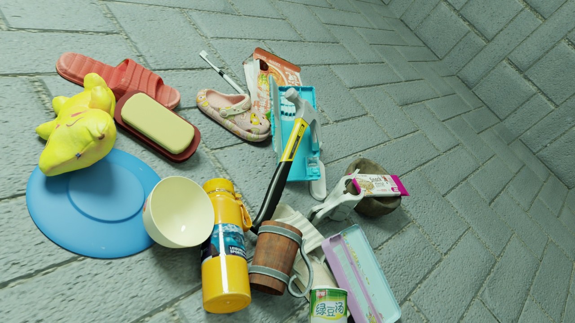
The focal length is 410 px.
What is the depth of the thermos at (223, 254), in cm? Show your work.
Edges: (227, 179), (225, 313)
Actual span across the line of sight: about 23.5 cm
Apparent span = sqrt((227 - 225)^2 + (313 - 179)^2) = 134 px
Distance from the camera = focal length * actual span / apparent span = 410 * 23.5 / 134 = 71.9 cm
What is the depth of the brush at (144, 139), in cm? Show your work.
Edges: (117, 101), (194, 152)
Actual span across the line of sight: about 18.1 cm
Apparent span = sqrt((194 - 117)^2 + (152 - 101)^2) = 92 px
Distance from the camera = focal length * actual span / apparent span = 410 * 18.1 / 92 = 80.7 cm
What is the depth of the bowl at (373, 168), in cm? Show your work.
Edges: (356, 158), (385, 215)
Actual span across the line of sight: about 16.5 cm
Apparent span = sqrt((385 - 356)^2 + (215 - 158)^2) = 64 px
Distance from the camera = focal length * actual span / apparent span = 410 * 16.5 / 64 = 105.7 cm
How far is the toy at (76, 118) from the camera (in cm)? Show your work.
Edges: (87, 74), (87, 167)
Actual span across the line of sight: about 15.3 cm
Apparent span = 167 - 74 = 93 px
Distance from the camera = focal length * actual span / apparent span = 410 * 15.3 / 93 = 67.5 cm
